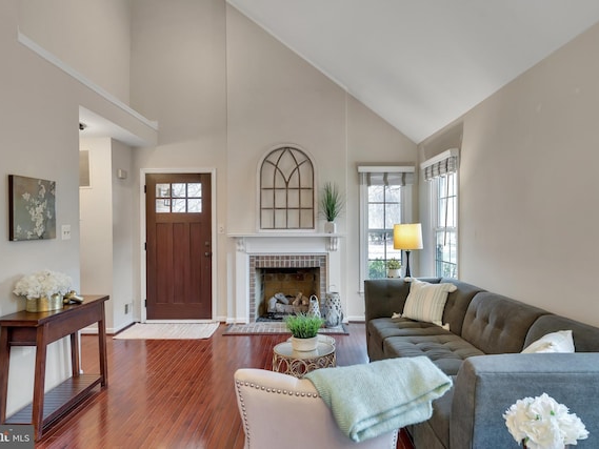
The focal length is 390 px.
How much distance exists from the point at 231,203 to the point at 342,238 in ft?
5.13

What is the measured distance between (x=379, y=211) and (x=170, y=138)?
3.03 metres

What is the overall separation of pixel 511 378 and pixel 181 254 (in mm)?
4544

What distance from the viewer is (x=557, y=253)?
2.42 metres

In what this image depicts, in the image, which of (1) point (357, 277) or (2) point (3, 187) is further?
(1) point (357, 277)

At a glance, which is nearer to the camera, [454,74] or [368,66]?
[454,74]

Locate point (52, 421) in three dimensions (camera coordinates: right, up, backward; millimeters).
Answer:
(-1689, -1343, -2665)

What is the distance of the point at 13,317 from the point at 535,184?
359 cm

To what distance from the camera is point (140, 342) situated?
451 centimetres

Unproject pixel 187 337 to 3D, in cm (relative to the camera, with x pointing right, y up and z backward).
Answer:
(-134, -135, -469)

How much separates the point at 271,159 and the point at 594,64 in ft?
12.1

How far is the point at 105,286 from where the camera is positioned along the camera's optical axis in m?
4.80

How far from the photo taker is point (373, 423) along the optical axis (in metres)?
1.23

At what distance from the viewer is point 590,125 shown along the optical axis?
7.02ft

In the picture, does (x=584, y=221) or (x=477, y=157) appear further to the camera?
(x=477, y=157)

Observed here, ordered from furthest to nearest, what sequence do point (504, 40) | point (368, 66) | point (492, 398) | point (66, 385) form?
point (368, 66) > point (66, 385) > point (504, 40) > point (492, 398)

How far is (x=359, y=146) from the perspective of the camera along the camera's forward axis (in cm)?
532

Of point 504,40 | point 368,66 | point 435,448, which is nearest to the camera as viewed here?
point 435,448

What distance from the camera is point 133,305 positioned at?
5.31m

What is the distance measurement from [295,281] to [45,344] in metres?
3.52

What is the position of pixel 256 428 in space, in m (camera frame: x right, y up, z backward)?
(-0.14, -0.68, -1.31)

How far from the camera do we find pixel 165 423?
2.65 metres

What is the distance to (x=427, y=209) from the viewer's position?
4.96 metres
